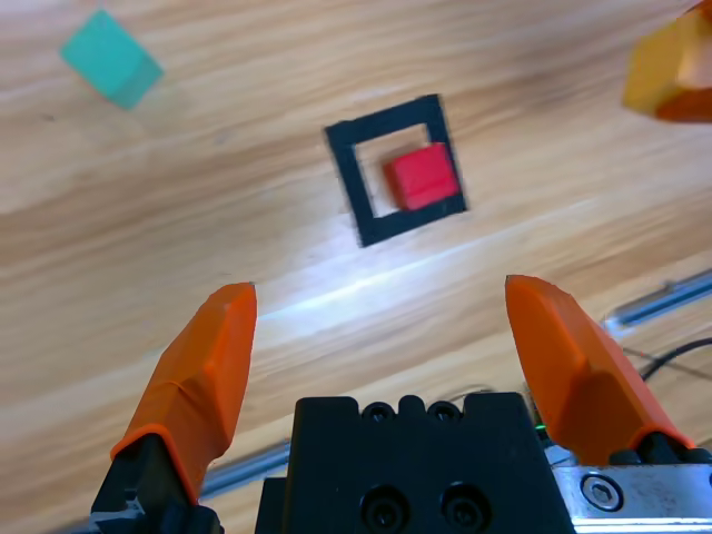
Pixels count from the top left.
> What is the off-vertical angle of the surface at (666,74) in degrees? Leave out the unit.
1
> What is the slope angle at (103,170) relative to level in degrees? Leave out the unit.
0
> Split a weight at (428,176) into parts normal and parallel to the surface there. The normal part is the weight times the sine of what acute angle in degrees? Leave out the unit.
88
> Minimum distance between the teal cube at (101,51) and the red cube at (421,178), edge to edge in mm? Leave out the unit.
174
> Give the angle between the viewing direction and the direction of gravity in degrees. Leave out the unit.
14
